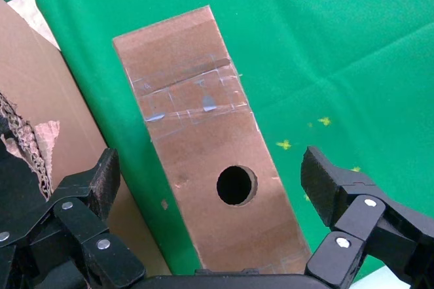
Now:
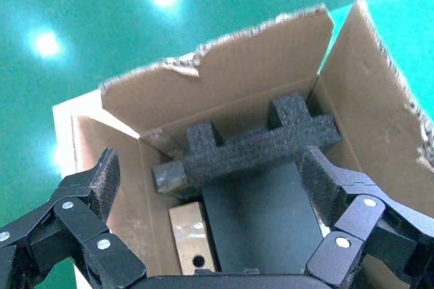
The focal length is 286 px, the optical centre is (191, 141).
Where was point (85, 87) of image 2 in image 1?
out of view
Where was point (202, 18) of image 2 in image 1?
out of view
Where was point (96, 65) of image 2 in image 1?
out of view
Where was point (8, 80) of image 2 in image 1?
out of view
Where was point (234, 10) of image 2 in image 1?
out of view
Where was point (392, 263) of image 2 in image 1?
on the gripper
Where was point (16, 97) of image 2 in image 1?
out of view
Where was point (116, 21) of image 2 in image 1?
out of view
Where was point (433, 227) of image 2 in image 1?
on the gripper
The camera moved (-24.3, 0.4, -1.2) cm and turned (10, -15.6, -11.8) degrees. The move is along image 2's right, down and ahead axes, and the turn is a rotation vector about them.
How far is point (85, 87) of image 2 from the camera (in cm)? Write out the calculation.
In image 1: out of view, so can't triangulate
Estimated depth ≈ 50.6 cm
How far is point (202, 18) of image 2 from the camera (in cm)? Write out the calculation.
In image 1: out of view, so can't triangulate
Estimated depth ≈ 48.0 cm
